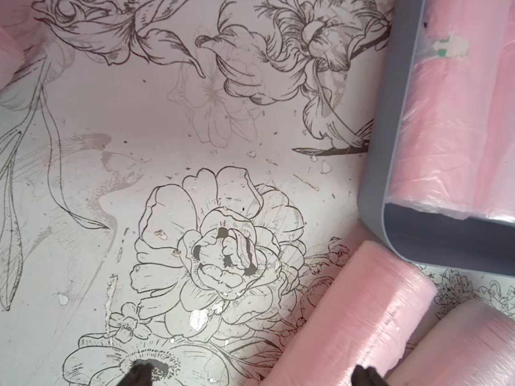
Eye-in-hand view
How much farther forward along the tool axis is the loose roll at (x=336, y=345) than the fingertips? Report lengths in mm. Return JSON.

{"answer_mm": 57}

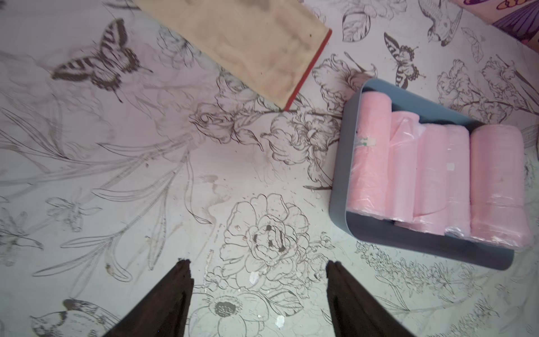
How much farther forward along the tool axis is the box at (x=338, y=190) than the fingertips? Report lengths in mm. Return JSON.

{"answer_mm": 126}

